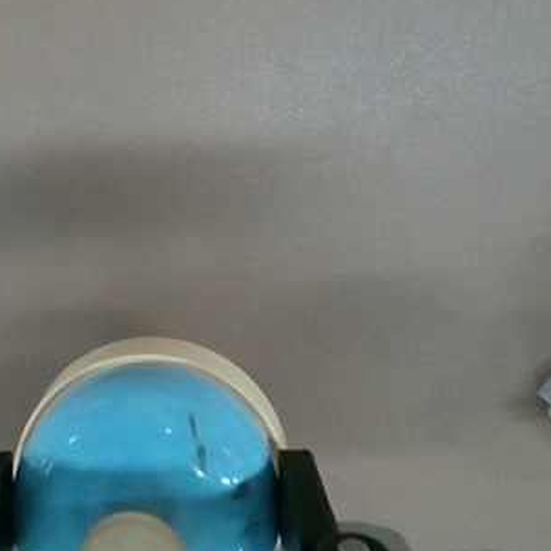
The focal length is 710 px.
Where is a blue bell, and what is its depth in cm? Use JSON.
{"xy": [146, 520], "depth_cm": 13.0}
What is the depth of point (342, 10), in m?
0.227
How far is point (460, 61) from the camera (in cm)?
22.7
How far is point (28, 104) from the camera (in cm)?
23.7
